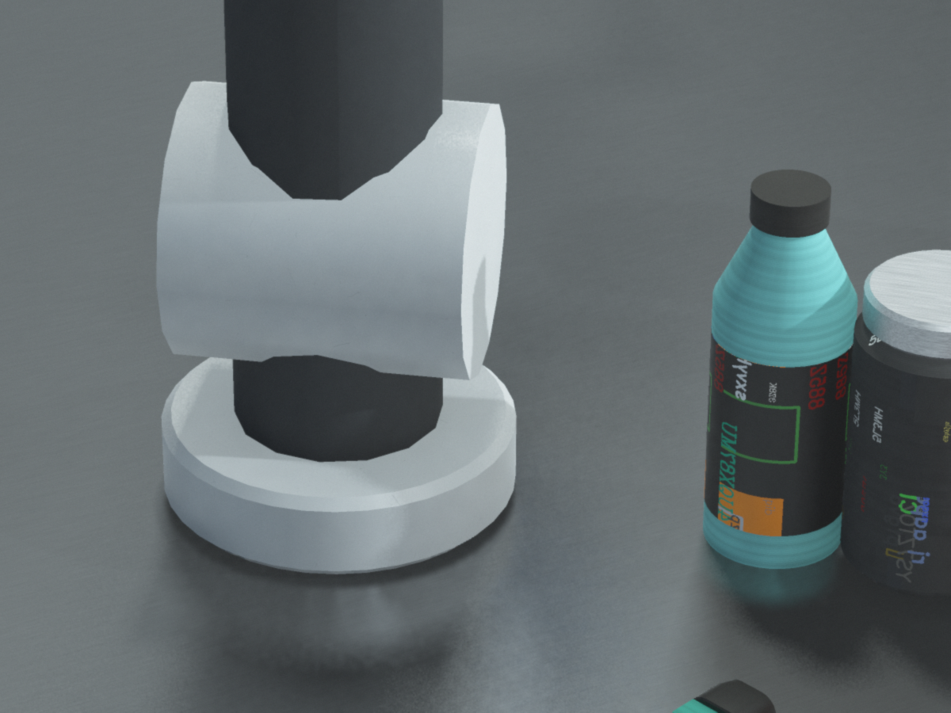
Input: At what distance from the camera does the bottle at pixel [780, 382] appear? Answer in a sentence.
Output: The scene depth at the bottle at pixel [780, 382] is 1.39 m.
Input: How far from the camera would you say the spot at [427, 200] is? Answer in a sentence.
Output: The z-distance from the camera to the spot at [427, 200] is 1.37 m.
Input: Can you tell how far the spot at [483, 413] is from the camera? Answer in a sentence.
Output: From where the picture was taken, the spot at [483, 413] is about 1.46 m away.
